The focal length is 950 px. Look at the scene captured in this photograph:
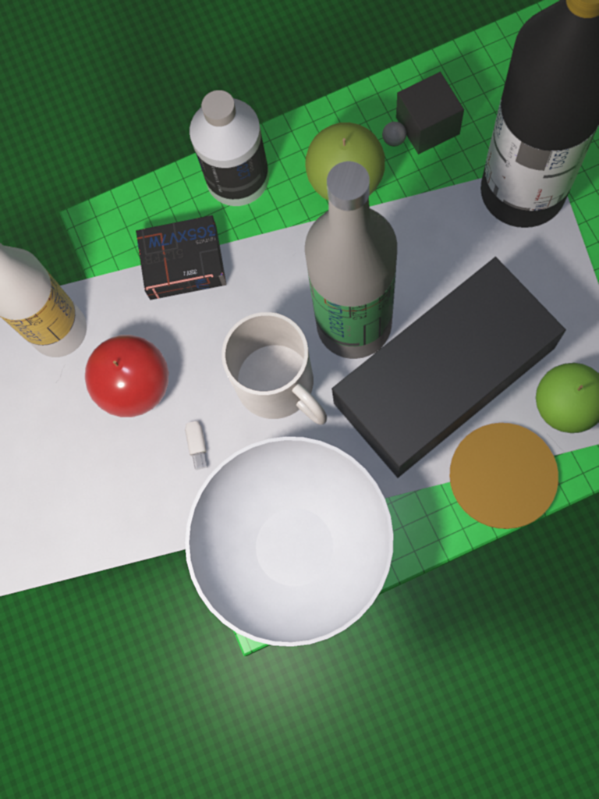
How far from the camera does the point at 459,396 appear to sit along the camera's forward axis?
87.2 centimetres

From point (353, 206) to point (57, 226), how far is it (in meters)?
1.204

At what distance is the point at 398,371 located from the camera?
88.1 cm

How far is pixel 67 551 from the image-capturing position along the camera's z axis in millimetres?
920

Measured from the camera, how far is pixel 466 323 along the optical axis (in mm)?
889

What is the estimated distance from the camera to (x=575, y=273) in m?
0.956

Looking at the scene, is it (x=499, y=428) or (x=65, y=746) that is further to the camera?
(x=65, y=746)

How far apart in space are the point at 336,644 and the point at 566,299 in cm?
79.5

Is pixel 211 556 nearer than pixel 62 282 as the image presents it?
Yes

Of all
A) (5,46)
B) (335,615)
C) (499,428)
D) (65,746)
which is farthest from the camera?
(5,46)

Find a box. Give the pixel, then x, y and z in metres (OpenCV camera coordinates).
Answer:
[447,366], at (0.136, -0.031, 0.880)

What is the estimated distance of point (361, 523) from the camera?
886 mm

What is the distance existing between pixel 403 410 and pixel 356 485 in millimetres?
82

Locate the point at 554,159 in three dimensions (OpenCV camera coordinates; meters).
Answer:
(0.223, -0.210, 0.837)

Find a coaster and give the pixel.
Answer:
[503, 475]

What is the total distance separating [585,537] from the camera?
5.096 ft

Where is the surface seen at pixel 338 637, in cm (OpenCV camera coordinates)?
(6.2, 38.4, 154.0)

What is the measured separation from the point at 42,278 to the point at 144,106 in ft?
3.511

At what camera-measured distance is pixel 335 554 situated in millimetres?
897
